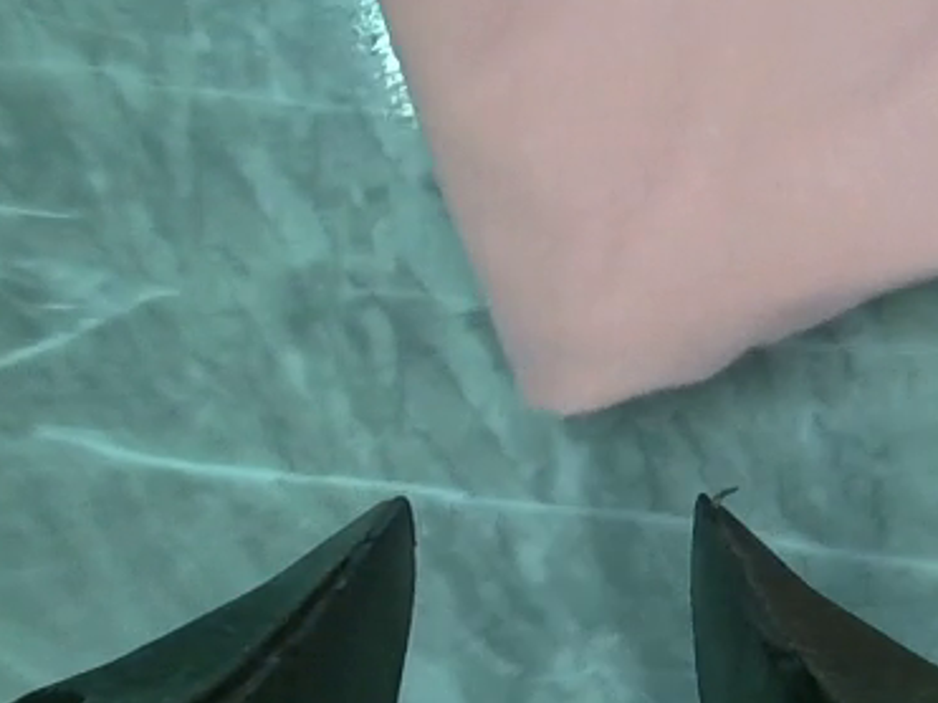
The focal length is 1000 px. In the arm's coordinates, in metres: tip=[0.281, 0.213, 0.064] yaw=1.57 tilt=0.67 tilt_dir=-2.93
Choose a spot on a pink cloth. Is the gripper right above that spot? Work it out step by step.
Pink cloth: at (762, 67)
Going straight down, the gripper lands at: (603, 438)
Error right in the image ≈ 0.029 m
Error up in the image ≈ 0.069 m
Image right, in the arm's axes = (cos(yaw), sin(yaw)) = (cos(1.57), sin(1.57)) = (0.001, 1.000)
Image up, in the arm's axes = (-sin(yaw), cos(yaw)) = (-1.000, 0.001)
Move = error right × image right + error up × image up = 0.029 × (0.001, 1.000) + 0.069 × (-1.000, 0.001) = (-0.069, 0.029) m
New position = tip + move = (0.281, 0.213) + (-0.069, 0.029) = (0.212, 0.242) m
Distance to move = √((-0.069)² + 0.029²) = 0.075 m
Lined up (within 0.02 m)? 0.075 ≥ 0.02, so no
